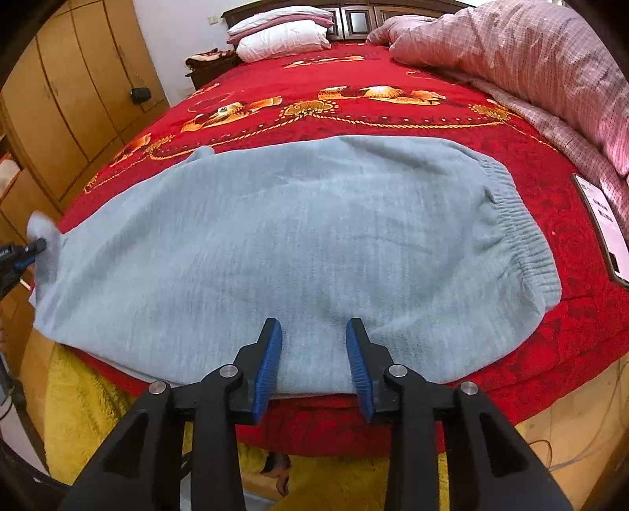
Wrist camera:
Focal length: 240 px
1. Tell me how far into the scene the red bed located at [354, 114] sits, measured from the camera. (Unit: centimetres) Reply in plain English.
The red bed located at [354, 114] appears at a camera distance of 25.4 centimetres.
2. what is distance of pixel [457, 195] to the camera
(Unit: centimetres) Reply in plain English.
The camera is separated from pixel [457, 195] by 12.2 centimetres.
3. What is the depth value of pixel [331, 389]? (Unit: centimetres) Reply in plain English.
The z-distance from the camera to pixel [331, 389] is 10.0 centimetres.
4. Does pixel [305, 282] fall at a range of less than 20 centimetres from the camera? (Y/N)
Y.
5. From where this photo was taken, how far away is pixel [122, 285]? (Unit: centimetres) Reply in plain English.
The depth of pixel [122, 285] is 15.1 centimetres.
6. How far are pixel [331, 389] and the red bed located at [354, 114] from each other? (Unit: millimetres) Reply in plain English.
In the real scene, pixel [331, 389] and the red bed located at [354, 114] are separated by 288 millimetres, point to point.
